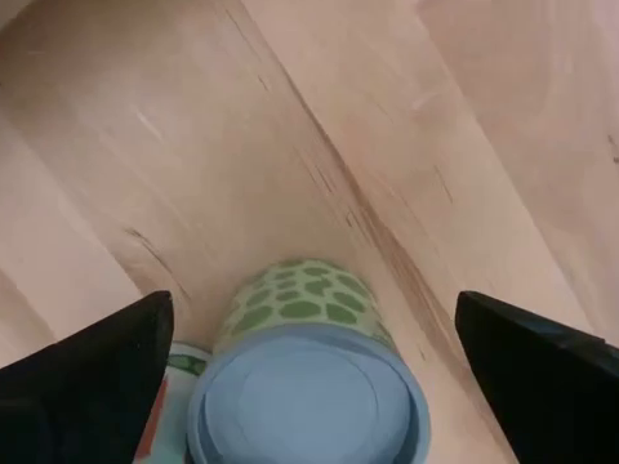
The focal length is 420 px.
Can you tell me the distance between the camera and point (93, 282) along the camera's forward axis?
0.151 meters

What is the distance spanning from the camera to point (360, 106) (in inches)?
5.59

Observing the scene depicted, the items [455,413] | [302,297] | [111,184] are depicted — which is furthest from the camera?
[455,413]

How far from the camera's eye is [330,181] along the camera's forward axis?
14.7 centimetres

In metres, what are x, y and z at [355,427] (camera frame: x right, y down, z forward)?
(0.013, 0.058, 0.124)

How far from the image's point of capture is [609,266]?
0.157 m

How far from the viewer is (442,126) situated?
0.144m

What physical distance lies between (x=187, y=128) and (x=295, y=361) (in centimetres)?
8.5

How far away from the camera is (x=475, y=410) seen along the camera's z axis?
0.548 feet

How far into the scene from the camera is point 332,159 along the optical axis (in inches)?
5.71

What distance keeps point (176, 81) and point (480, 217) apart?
11.5cm

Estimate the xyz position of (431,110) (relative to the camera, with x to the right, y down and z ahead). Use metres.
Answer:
(0.040, -0.041, 0.143)

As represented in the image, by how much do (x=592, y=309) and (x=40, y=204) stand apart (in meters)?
0.206

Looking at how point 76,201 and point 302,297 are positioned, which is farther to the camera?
point 76,201

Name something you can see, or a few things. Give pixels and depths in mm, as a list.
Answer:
- can (304, 379): 119 mm

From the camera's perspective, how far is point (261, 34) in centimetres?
13.6

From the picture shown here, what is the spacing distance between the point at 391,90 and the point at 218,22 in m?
0.061

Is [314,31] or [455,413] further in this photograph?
[455,413]
